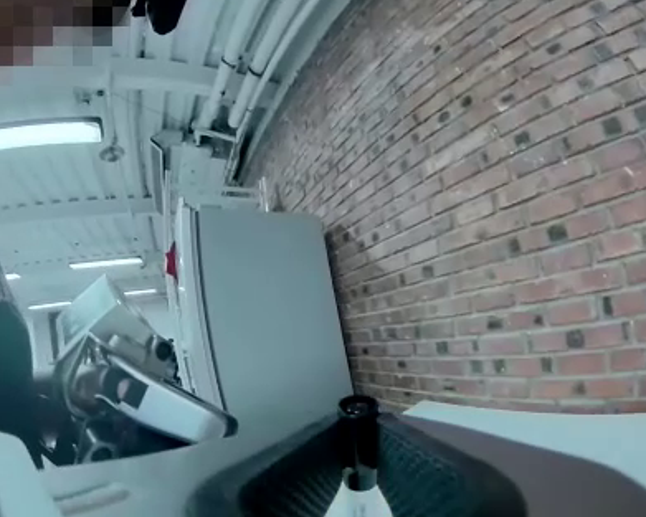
Q: How far away from the viewer does the surface at (493,286) sit? A rough figure will do.
A: 0.52m.
Q: how far away is the surface at (190,113) from the camera in this shot
A rough figure will do.
A: 1.95m.
Q: is the surface at (245,372) further away than 1.5m from cam
A: No.
Q: What depth does the camera see the surface at (506,225) at? A rough figure will do.
A: 0.50m.
Q: Estimate how far the surface at (384,418) lies from the surface at (190,113) in the physical scene. A rough figure will do.
A: 2.57m.
Q: How far is the surface at (154,384) from me, looking through this camera? A rough figure will do.
A: 0.14m.
Q: So how far away from us is the surface at (256,265) in this picture? A rough figure will do.
A: 0.86m.
